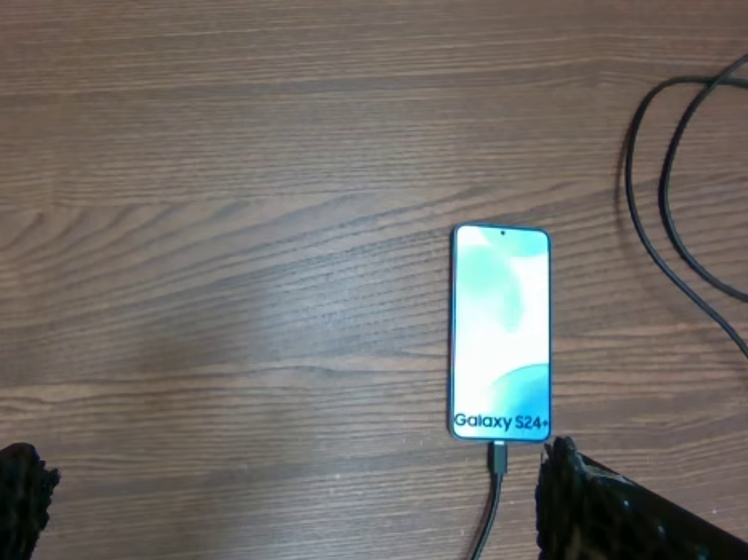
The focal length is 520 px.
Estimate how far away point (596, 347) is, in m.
0.397
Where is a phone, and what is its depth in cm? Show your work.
Position in the image: (500, 390)
Opposite edges: (500, 227), (500, 440)
Apparent span = 440 - 227 = 213 px
True span ≈ 15.7 cm
Depth = focal length · true span / apparent span = 520 · 15.7 / 213 = 38.3 cm
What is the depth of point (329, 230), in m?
0.390
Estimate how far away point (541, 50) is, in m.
0.425
